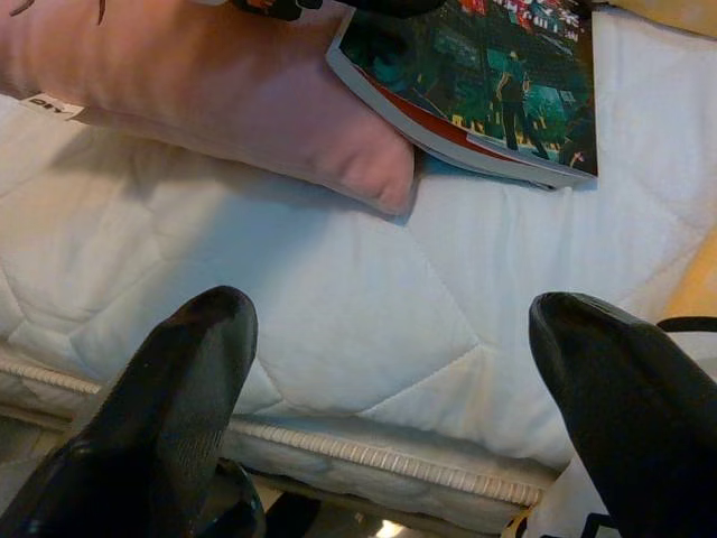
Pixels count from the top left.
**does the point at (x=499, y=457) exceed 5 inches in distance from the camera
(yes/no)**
Yes

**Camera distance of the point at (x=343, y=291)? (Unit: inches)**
Approximately 9.7 inches

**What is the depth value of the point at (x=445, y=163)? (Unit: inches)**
Approximately 10.3 inches

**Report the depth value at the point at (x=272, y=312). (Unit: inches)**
Approximately 10.0 inches

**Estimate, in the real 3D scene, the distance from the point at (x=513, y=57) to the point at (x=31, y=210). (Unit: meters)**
Approximately 0.338 meters

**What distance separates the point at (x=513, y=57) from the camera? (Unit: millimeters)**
Approximately 266 millimeters

